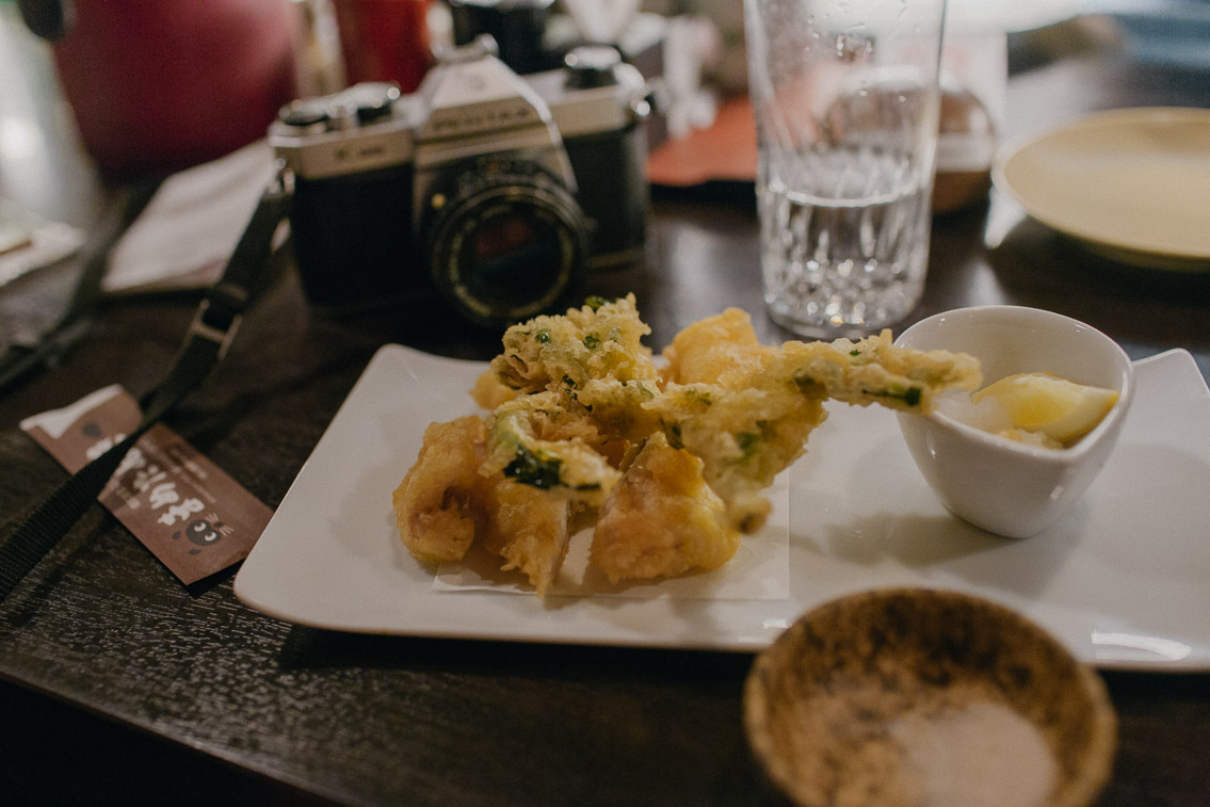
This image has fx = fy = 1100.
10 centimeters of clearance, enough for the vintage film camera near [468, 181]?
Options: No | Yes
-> No
